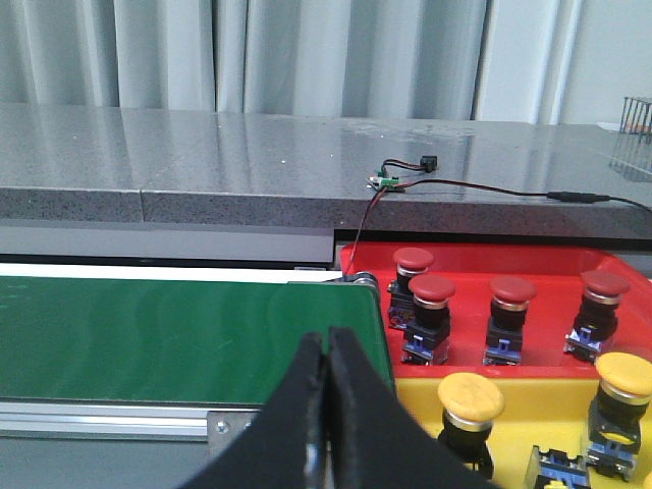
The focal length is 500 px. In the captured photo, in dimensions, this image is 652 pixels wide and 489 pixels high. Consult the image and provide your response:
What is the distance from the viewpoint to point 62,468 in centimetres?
31.3

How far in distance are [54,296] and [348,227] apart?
1.018ft

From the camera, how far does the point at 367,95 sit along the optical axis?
117.0 centimetres

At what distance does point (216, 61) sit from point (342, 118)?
30.8 centimetres

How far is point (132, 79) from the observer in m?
1.119

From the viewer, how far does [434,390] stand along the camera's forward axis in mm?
374

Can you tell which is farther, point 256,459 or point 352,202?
point 352,202

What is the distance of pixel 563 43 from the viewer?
1.073 metres

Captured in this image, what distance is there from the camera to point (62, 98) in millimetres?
1150

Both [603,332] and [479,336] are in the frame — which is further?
[479,336]

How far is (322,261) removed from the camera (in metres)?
0.619

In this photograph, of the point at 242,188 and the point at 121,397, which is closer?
the point at 121,397

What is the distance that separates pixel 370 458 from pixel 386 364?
27.4cm

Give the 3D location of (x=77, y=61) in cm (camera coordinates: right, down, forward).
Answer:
(-54.9, -38.4, 113.6)

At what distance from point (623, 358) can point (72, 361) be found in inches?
14.05

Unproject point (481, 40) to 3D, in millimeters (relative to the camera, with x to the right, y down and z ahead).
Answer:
(348, -422, 1108)

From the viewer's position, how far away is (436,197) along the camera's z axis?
58.5 cm

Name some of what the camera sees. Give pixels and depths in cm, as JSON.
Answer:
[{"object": "yellow tray", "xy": [540, 409], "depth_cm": 37.9}, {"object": "red tray", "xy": [550, 267], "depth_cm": 60.8}, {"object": "green belt", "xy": [184, 330], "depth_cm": 35.8}]
